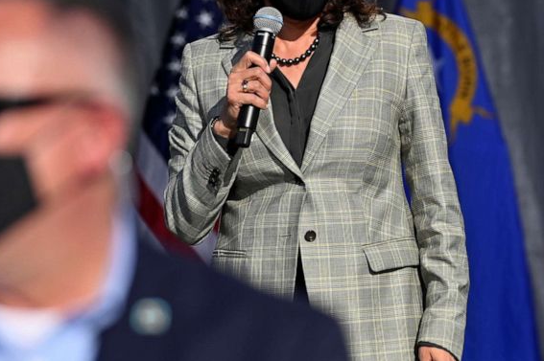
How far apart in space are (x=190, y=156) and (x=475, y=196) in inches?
140

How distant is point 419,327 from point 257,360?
3.24 metres

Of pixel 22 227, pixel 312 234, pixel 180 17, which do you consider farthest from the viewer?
pixel 180 17

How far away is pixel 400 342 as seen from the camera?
233 inches

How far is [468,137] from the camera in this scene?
947cm

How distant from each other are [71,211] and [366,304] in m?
3.13

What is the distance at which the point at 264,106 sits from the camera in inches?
218

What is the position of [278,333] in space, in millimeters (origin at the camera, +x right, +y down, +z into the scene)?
(6, 146, 2795)

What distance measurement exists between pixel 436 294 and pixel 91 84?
3163 millimetres

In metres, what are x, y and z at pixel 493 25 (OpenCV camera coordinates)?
(0.79, -0.55, 10.44)

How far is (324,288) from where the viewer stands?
5.87m

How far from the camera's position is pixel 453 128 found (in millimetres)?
9479

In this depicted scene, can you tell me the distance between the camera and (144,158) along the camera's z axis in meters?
9.82

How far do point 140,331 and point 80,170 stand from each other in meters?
0.17

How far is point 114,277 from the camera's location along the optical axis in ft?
9.42

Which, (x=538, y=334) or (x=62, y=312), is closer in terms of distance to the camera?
(x=62, y=312)

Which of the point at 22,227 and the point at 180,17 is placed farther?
the point at 180,17

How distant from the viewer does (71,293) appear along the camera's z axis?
2818 millimetres

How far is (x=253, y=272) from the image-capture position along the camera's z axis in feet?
19.6

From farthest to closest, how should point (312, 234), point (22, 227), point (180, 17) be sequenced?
point (180, 17)
point (312, 234)
point (22, 227)

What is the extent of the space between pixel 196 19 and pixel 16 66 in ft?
23.3

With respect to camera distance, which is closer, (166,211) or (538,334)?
(166,211)

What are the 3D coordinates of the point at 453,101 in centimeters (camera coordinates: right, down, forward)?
(59, -26, 955)
